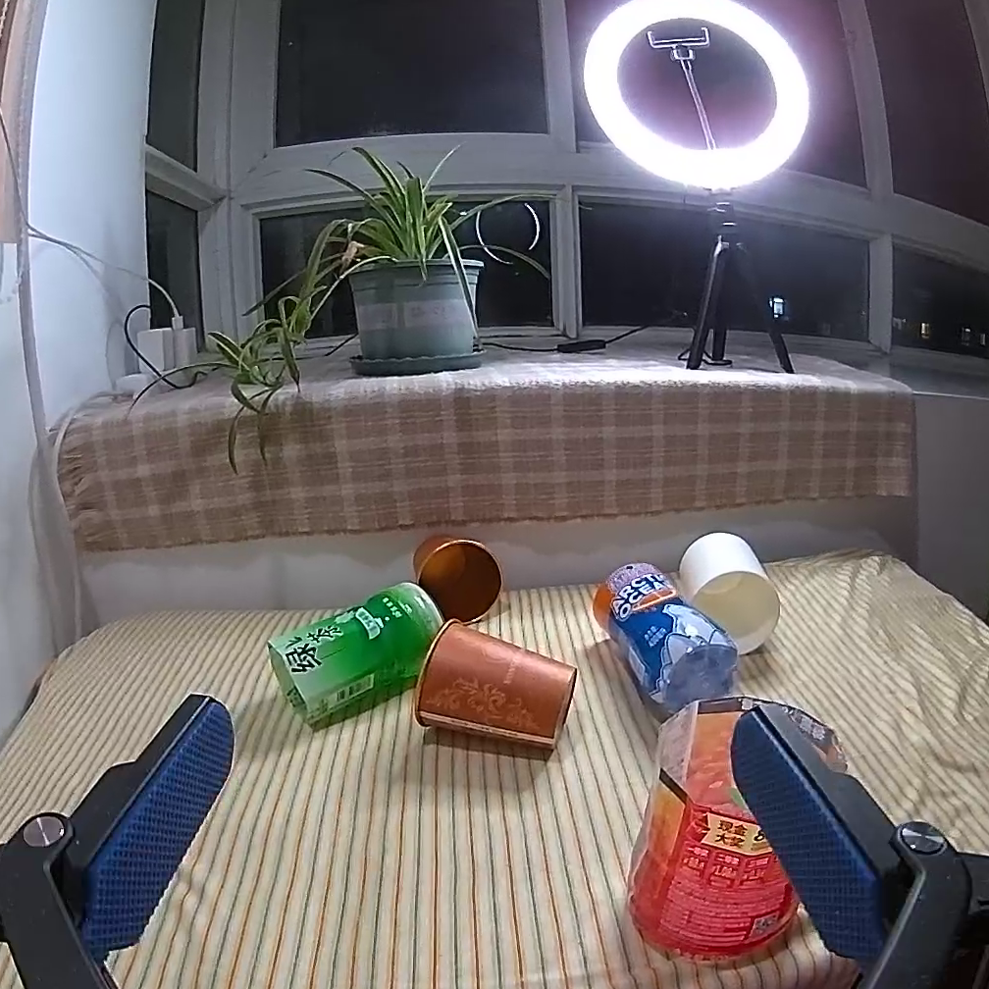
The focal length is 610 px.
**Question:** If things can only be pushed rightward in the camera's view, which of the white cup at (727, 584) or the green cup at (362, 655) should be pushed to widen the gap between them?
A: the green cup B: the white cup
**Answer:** B

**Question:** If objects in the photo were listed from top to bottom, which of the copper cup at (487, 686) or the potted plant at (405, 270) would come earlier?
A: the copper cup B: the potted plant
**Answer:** B

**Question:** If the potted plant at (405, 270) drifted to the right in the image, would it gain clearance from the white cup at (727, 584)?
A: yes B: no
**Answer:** B

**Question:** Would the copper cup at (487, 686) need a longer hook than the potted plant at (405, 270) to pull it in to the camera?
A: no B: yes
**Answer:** A

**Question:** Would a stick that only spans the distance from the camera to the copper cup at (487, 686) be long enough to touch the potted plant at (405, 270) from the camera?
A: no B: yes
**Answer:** A

